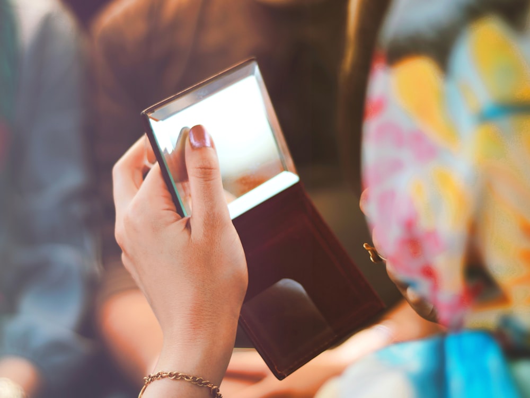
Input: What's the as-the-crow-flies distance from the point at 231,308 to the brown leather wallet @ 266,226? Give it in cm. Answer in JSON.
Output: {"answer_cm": 5.0}
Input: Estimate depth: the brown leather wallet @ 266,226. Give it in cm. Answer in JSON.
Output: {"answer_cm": 34.5}
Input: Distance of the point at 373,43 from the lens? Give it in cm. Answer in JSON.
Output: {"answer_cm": 34.9}
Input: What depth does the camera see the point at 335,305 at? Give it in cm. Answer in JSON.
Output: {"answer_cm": 34.9}
